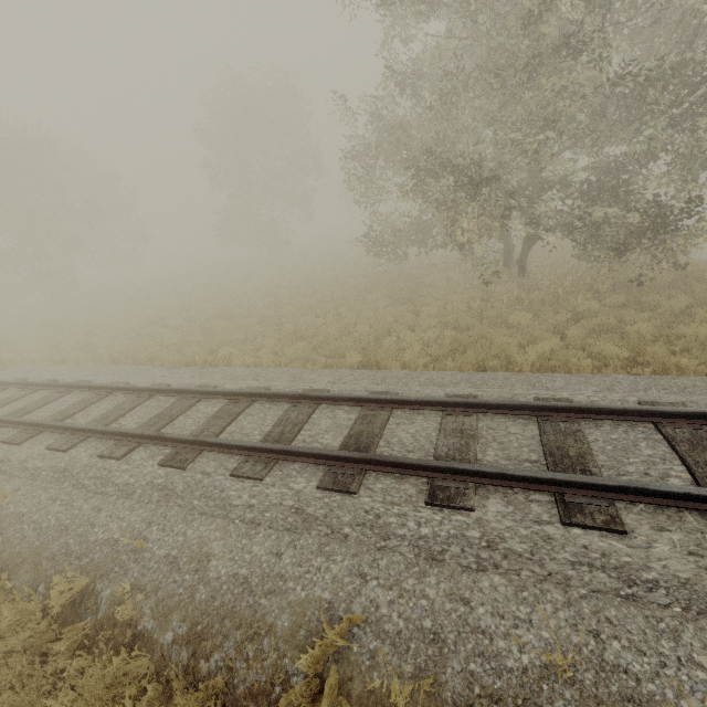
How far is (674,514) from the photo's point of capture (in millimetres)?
3564

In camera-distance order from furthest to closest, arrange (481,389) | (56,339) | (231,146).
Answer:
1. (231,146)
2. (56,339)
3. (481,389)

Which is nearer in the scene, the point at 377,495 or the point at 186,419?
the point at 377,495

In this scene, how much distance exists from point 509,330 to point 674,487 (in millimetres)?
6369

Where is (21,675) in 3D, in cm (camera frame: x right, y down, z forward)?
(-335, 325, 357)

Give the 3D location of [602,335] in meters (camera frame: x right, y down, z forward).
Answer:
(6.11, -0.45, 8.67)

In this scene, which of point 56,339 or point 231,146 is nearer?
point 56,339

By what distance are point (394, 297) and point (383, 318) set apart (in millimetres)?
2457

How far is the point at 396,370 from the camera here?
7938 mm

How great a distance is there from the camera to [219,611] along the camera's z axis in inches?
140

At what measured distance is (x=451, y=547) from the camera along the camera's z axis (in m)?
3.68

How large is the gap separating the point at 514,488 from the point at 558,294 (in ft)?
30.5

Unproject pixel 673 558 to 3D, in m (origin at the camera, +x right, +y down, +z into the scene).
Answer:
(2.89, 1.85, 3.19)

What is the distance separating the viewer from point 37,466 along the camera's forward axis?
6172 millimetres

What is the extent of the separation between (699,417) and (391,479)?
4.13 meters

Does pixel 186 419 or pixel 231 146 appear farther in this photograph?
pixel 231 146

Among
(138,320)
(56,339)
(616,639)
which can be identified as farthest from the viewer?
(138,320)

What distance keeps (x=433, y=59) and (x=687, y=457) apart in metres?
11.1

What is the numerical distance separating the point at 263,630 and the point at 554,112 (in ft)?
37.6

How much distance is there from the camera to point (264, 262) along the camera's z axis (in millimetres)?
32281

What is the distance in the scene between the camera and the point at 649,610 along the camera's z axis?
2.97 meters

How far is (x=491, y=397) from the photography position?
603 cm

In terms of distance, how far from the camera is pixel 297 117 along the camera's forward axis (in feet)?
103
